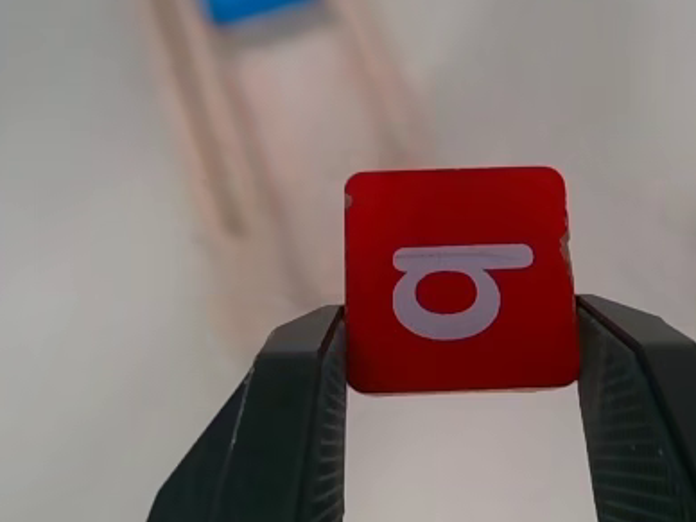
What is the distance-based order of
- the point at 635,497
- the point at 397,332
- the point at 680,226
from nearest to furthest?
1. the point at 635,497
2. the point at 397,332
3. the point at 680,226

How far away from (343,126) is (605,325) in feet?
0.404

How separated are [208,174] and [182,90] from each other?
0.028 meters

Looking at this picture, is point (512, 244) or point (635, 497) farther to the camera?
point (512, 244)

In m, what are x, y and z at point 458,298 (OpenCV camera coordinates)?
(0.015, 0.005, 0.098)

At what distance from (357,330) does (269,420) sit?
3.0cm

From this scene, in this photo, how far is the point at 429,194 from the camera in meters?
0.104

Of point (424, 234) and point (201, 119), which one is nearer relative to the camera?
point (424, 234)

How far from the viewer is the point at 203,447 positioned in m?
0.070

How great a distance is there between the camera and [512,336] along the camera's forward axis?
0.095m

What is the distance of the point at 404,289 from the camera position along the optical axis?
3.93 inches

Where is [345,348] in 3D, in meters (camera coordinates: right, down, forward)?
(0.000, 0.012, 0.095)

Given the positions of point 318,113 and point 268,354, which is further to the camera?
point 318,113

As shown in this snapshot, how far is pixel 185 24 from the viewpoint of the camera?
211 millimetres

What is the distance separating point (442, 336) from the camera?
97 mm

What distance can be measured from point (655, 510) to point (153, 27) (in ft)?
0.637

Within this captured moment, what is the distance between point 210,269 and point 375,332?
0.100m

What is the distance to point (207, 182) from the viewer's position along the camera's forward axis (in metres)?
0.197

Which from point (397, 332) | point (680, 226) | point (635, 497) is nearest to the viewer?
point (635, 497)

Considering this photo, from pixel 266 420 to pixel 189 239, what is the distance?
0.424ft

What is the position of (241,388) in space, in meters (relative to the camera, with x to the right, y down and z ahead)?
(-0.011, 0.013, 0.075)

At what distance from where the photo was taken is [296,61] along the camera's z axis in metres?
0.204

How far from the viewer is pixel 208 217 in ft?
0.635
